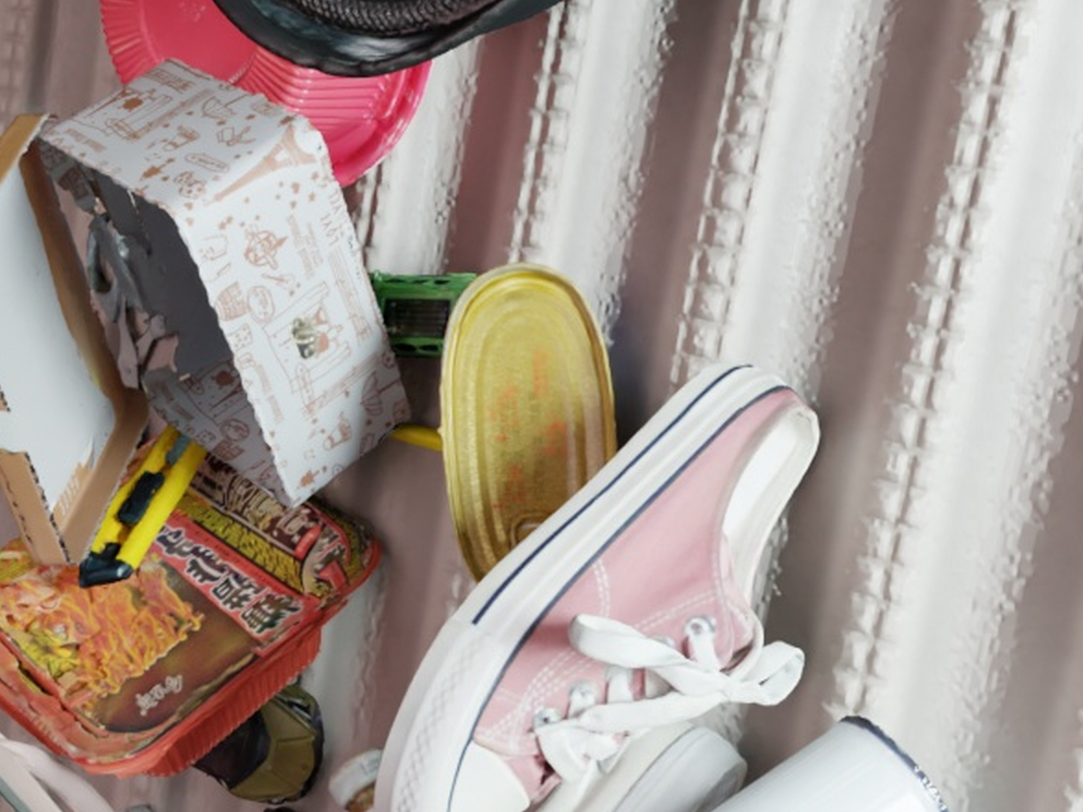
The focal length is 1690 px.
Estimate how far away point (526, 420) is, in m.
0.71
